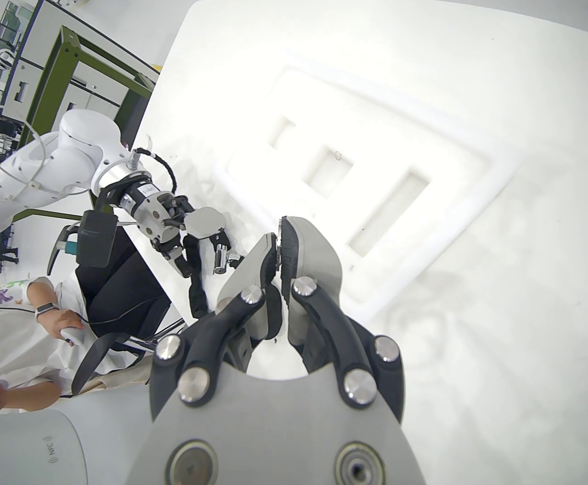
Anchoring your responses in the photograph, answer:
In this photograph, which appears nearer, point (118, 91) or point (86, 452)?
point (86, 452)

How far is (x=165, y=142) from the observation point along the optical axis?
0.502m

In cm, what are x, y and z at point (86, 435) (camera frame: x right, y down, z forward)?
(-30.1, 30.6, 29.6)

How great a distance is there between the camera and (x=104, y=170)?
0.289 meters

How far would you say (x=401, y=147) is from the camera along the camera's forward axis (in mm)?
213

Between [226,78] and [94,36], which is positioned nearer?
[226,78]

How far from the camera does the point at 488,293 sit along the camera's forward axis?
19.1 cm

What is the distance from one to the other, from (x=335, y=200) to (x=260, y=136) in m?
0.150

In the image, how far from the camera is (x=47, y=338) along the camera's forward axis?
56.9cm

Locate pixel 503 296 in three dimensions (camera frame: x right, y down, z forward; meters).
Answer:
(0.201, 0.056, 0.184)

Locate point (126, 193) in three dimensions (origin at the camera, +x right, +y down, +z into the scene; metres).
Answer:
(-0.222, -0.058, 0.301)

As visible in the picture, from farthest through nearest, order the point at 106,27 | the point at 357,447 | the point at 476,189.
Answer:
the point at 106,27 → the point at 476,189 → the point at 357,447

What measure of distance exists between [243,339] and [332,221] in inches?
7.36

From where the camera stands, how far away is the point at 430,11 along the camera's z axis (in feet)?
0.744

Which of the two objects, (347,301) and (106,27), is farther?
(106,27)

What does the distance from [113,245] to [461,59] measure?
94.2 centimetres

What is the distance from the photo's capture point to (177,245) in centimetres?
34.7

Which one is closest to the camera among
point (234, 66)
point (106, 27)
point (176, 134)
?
point (234, 66)

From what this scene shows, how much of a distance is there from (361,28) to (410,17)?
0.062m

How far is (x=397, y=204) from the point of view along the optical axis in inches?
8.38

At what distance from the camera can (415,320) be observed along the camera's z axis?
0.731 feet

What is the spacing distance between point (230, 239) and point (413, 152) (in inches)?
11.35

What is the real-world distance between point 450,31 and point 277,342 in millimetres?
440
